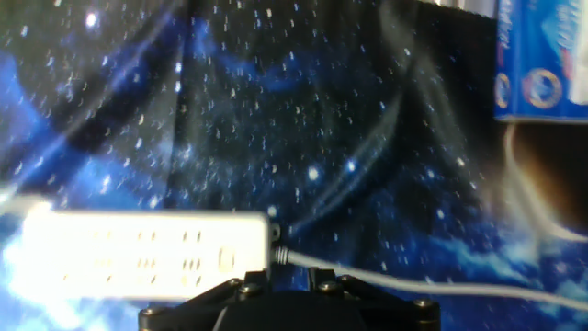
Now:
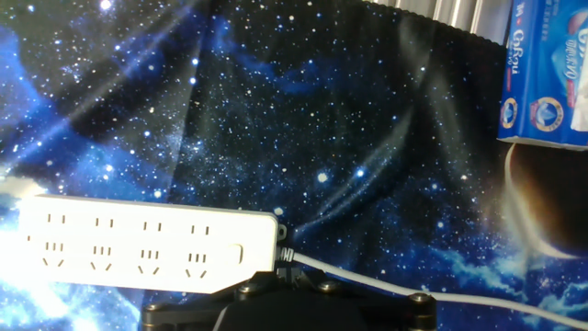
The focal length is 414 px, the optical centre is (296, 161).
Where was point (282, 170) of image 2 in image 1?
[272, 170]
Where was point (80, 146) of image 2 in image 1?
[78, 161]
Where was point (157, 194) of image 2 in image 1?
[153, 202]
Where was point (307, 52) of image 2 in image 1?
[287, 47]
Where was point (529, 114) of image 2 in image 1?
[523, 90]
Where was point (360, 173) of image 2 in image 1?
[351, 167]
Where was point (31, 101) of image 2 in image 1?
[31, 122]
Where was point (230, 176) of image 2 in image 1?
[221, 181]
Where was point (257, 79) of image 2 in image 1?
[240, 80]
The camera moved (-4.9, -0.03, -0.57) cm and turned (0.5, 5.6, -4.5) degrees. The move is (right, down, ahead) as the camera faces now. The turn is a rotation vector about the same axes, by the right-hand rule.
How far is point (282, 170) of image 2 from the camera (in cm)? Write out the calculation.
In image 1: (272, 170)
Lens distortion: small
Without the rotation = (272, 170) rotated by (-0.5, -5.6, 4.5) degrees = (230, 170)
Parallax in x = 230 − 282 = -52 px
Pixels from centre = 230 − 296 = -66 px
Depth = (focal length × move right − pixels from centre × move ahead) / parallax = (414 × (-4.9) − (-66) × (-0.57)) / (-52) = (-2028.6 − 37.62) / (-52) = -2066.22 / (-52) = 39.7 cm
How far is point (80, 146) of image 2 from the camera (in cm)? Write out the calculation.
In image 1: (78, 161)
Lens distortion: small
Without the rotation = (78, 161) rotated by (-0.5, -5.6, 4.5) degrees = (24, 145)
Parallax in x = 24 − 80 = -56 px
Pixels from centre = 24 − 296 = -272 px
Depth = (focal length × move right − pixels from centre × move ahead) / parallax = (414 × (-4.9) − (-272) × (-0.57)) / (-56) = (-2028.6 − 155.04) / (-56) = -2183.64 / (-56) = 39.0 cm
